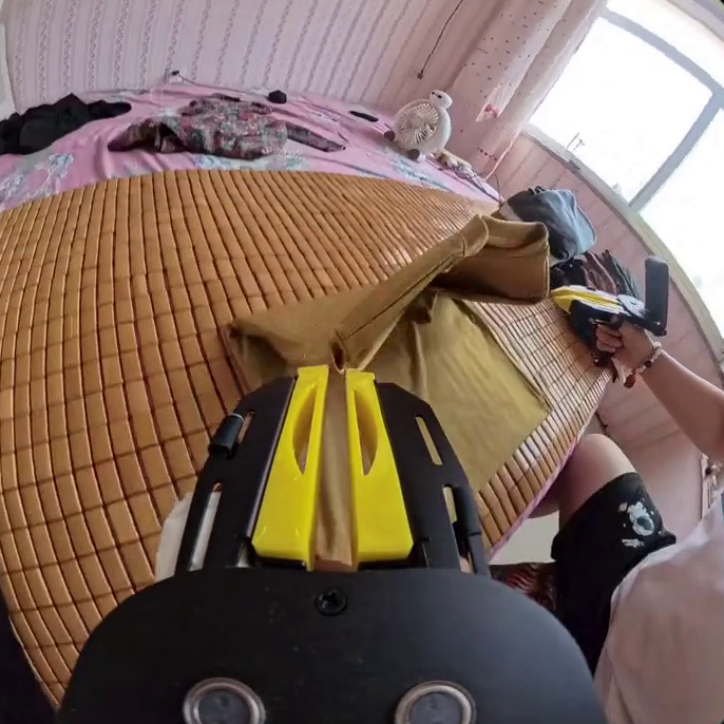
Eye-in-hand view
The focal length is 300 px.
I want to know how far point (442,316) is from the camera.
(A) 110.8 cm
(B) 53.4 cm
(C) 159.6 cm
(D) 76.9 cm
B
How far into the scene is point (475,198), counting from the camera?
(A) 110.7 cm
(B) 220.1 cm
A
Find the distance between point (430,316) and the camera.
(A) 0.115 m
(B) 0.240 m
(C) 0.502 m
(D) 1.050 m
C
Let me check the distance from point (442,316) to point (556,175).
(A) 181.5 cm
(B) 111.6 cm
A
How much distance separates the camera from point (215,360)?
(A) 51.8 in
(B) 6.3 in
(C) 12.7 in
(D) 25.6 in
C
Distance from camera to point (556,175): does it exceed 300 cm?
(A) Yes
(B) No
B
